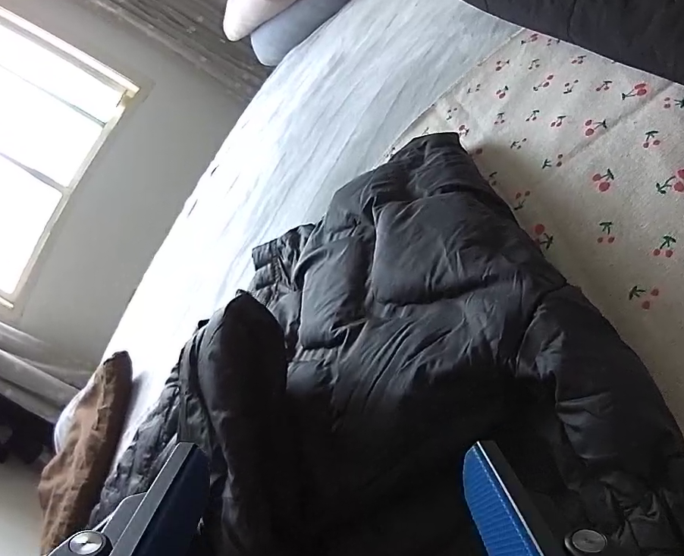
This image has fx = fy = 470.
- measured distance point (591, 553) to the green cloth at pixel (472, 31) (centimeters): Not in frame
